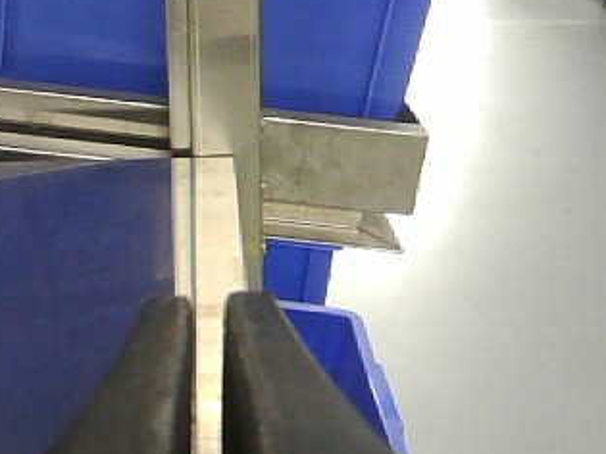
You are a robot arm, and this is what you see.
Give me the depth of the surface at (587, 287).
2.100 m.
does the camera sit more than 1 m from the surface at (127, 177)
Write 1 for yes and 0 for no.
0
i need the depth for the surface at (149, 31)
0.717 m.
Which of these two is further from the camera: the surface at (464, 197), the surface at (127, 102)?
The surface at (464, 197).
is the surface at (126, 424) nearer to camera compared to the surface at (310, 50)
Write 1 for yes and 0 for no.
1
